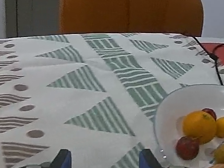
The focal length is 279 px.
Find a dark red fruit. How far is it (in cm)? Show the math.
Pixel: (187, 147)
Endpoints: (183, 160), (190, 138)
Size in pixels = √((190 − 183)² + (160 − 138)²) = 23 px
Actual size ≈ 2.4 cm
Distance from the camera = focal length × actual size / size in pixels = 279 × 2.4 / 23 = 29.1 cm
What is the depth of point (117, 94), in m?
0.374
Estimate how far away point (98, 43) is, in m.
0.510
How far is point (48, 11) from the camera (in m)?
1.661
